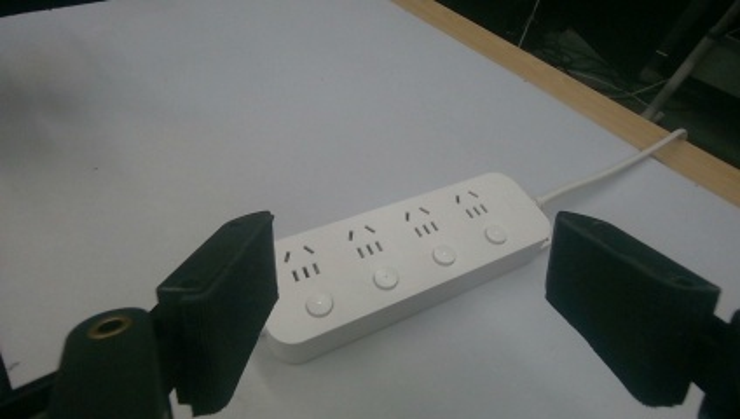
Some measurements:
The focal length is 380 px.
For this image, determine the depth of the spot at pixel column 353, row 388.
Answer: 21.7 cm.
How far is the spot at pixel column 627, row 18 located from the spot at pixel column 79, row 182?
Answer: 182.4 cm.
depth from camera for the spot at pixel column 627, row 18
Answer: 144.7 cm.
